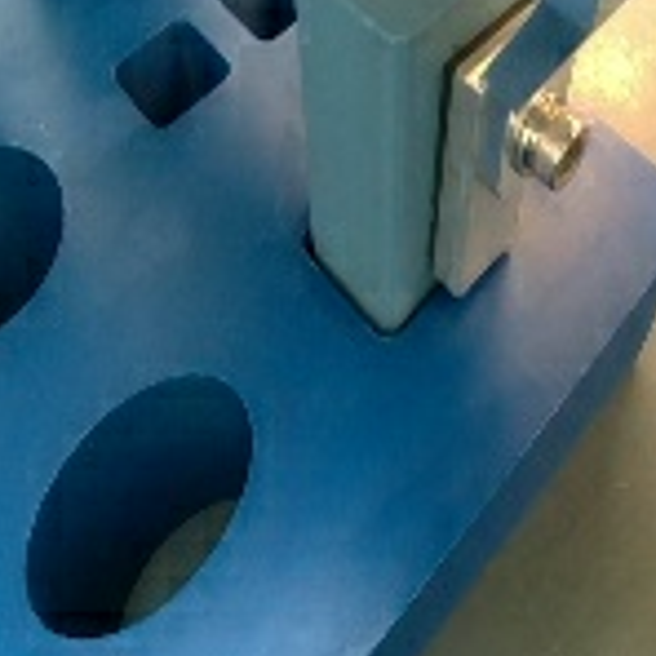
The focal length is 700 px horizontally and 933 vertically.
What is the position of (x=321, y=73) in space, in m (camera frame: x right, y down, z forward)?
(-0.001, -0.034, 0.124)

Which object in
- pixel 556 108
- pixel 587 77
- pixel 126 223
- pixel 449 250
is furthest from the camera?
pixel 587 77

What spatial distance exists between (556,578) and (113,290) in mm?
119

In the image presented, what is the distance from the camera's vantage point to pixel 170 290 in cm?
15.5

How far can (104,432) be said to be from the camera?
14.5 centimetres

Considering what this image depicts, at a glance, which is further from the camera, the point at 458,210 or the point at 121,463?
the point at 121,463

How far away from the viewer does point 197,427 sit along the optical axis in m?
0.160

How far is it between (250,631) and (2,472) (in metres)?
0.056

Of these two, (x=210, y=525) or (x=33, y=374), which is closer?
(x=33, y=374)

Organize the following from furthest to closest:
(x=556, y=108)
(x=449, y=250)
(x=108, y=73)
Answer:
(x=108, y=73), (x=449, y=250), (x=556, y=108)

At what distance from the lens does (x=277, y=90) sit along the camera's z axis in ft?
0.585

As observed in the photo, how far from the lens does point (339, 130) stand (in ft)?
0.416

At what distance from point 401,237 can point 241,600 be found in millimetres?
58

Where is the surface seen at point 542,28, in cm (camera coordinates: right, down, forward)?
(3.5, -3.6, 11.0)

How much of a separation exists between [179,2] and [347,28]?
100 millimetres

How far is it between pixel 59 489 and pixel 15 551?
0.012 m

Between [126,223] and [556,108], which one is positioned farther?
[126,223]

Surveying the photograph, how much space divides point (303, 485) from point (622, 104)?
16.9 centimetres

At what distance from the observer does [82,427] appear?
0.142m

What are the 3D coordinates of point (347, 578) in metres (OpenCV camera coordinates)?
(0.004, 0.034, 0.127)

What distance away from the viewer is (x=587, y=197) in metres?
0.161

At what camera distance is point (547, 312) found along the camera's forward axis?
0.488ft

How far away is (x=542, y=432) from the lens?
0.138 meters
